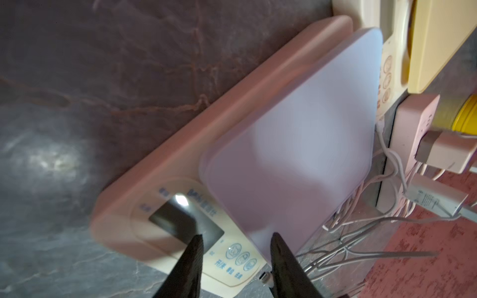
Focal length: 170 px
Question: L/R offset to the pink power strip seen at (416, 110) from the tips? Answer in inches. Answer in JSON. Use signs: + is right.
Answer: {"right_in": 8.8}

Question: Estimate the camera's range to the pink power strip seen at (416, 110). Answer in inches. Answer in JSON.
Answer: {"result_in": 8.2}

